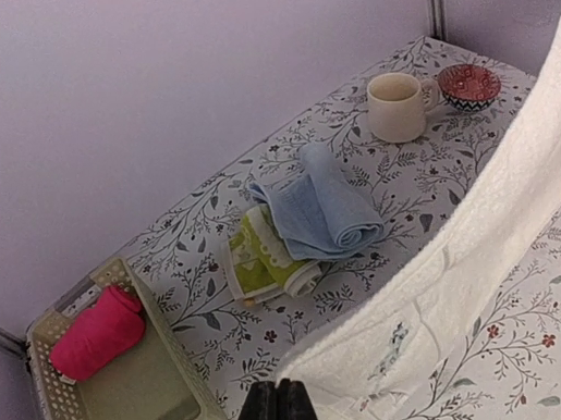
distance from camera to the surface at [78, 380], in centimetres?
46.9

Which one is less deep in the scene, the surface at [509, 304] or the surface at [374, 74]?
surface at [509, 304]

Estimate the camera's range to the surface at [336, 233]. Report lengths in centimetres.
47.5

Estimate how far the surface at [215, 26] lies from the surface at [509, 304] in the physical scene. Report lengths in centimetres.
57.3

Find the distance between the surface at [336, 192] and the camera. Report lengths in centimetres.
51.1

